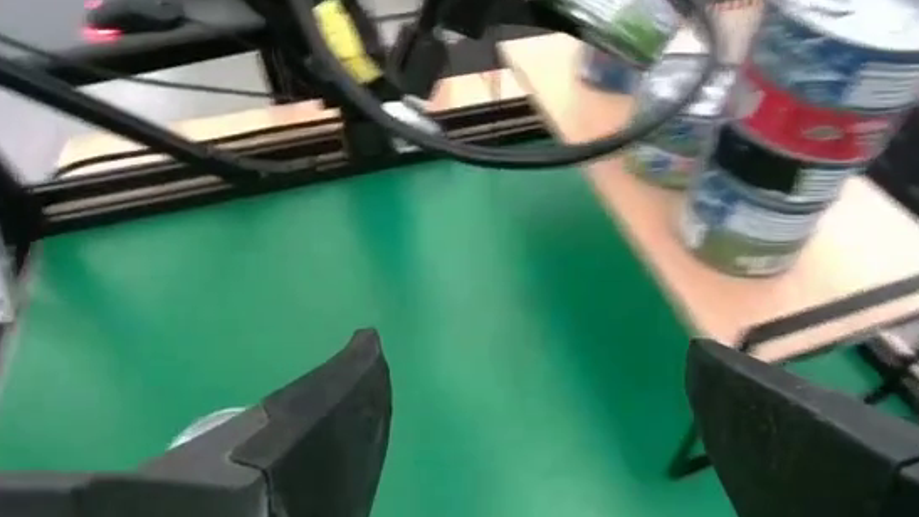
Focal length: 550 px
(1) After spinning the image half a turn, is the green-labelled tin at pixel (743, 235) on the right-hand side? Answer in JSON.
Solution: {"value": "no"}
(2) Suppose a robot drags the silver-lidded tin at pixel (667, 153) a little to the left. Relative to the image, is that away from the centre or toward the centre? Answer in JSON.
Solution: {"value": "toward the centre"}
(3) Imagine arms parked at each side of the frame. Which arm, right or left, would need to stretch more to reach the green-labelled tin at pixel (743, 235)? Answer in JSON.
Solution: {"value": "left"}
